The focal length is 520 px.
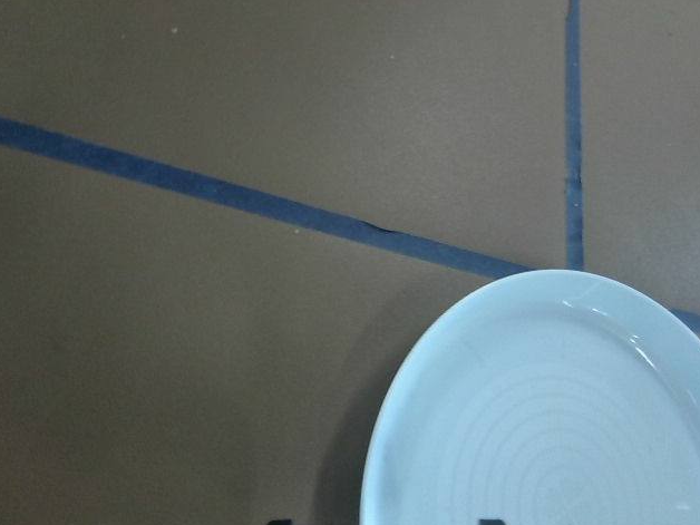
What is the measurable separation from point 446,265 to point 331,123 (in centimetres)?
8.0

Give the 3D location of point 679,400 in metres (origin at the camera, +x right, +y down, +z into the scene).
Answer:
(0.151, 0.063, 0.236)

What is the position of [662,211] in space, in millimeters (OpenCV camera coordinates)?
(165, -27, 273)

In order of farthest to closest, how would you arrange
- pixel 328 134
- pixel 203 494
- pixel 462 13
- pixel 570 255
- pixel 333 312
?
1. pixel 462 13
2. pixel 570 255
3. pixel 328 134
4. pixel 333 312
5. pixel 203 494

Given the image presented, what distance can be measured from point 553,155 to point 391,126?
0.09m

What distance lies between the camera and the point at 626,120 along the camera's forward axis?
284 mm

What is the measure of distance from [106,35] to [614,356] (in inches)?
10.03

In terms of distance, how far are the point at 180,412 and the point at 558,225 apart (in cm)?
18.6

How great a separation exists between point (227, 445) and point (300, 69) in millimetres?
158

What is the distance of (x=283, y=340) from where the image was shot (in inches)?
7.64

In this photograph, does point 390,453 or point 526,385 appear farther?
point 526,385

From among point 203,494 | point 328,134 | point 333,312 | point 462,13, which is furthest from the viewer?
point 462,13

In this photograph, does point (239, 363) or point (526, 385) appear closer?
point (239, 363)

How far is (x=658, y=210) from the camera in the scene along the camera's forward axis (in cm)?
27.2

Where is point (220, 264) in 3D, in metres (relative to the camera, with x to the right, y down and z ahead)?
(-0.049, 0.001, 0.194)

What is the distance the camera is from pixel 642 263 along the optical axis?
0.26 meters

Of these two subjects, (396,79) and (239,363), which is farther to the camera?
(396,79)

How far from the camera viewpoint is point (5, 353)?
0.541 ft

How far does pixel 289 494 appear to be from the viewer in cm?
17.9

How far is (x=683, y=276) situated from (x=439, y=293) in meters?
0.14

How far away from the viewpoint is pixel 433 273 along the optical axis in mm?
222

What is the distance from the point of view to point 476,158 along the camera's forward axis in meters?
0.25

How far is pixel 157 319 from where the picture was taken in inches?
7.15
